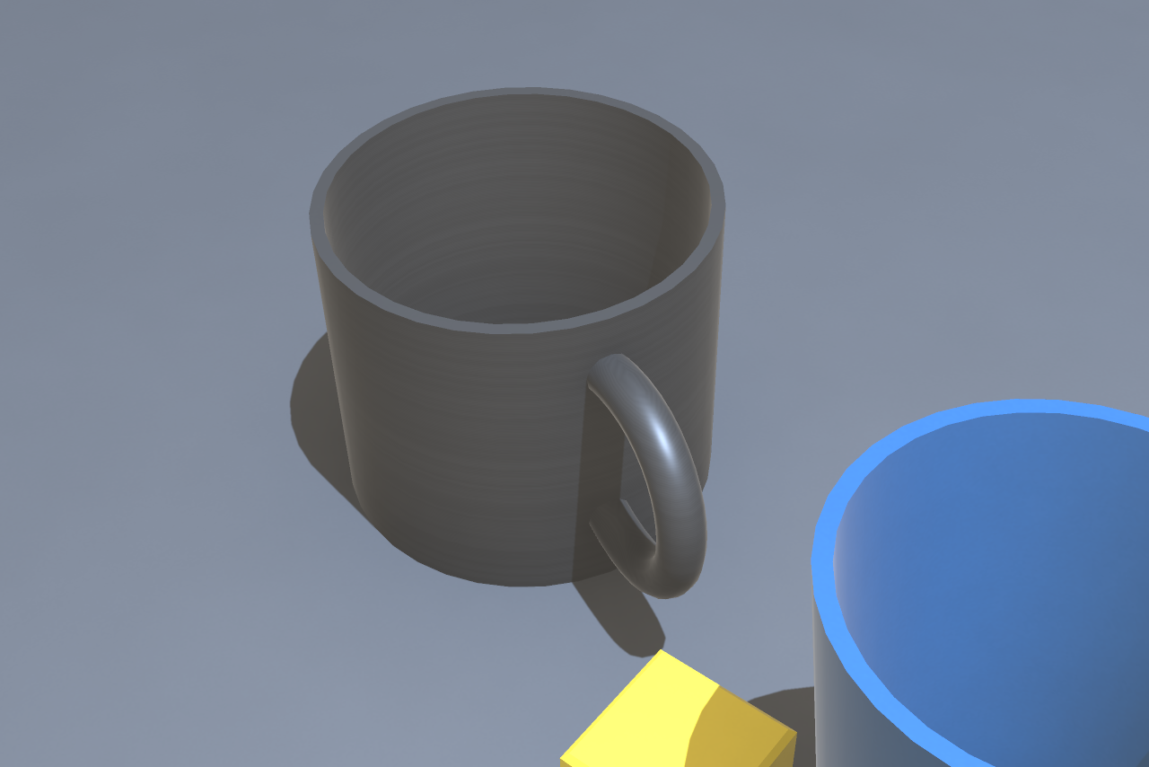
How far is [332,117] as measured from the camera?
49.3 cm

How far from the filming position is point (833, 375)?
1.309 ft

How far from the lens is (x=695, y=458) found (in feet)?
1.160

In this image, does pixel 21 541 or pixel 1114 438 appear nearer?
pixel 1114 438

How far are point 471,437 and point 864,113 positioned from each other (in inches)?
8.94

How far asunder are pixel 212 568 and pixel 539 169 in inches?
4.83

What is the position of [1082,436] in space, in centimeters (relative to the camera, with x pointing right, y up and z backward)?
(7.7, -0.8, -23.4)

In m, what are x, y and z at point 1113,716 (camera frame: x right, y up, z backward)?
(0.091, -0.056, -0.260)

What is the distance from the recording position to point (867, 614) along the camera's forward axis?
24.4 centimetres

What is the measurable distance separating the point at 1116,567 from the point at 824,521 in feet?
0.193

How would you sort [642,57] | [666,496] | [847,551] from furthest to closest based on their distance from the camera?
[642,57]
[666,496]
[847,551]

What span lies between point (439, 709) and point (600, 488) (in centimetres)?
5.8

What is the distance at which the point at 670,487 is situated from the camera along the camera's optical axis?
0.291m

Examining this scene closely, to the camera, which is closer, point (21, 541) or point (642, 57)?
point (21, 541)

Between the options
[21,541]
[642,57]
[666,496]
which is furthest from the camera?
[642,57]

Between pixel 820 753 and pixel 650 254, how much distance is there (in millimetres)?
172

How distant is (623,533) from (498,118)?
0.345 feet

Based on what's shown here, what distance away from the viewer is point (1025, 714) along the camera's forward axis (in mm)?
271

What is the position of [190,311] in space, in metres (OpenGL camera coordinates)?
(-0.105, 0.020, -0.423)

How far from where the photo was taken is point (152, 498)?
371 mm

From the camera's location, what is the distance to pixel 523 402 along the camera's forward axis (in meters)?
0.310

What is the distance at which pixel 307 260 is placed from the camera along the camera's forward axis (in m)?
0.439

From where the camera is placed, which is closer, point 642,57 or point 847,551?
point 847,551
